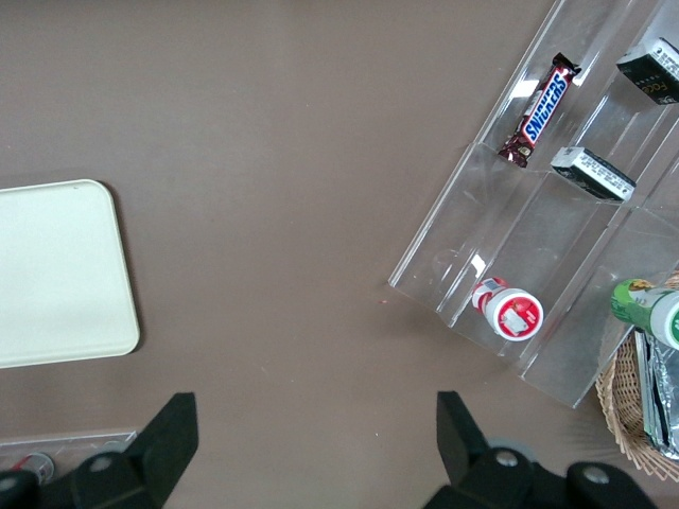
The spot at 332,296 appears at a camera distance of 63 cm.
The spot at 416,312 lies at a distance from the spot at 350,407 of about 18 cm.
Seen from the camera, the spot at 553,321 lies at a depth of 55 cm.
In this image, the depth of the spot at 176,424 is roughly 12 cm.
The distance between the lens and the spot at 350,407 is 65 cm.
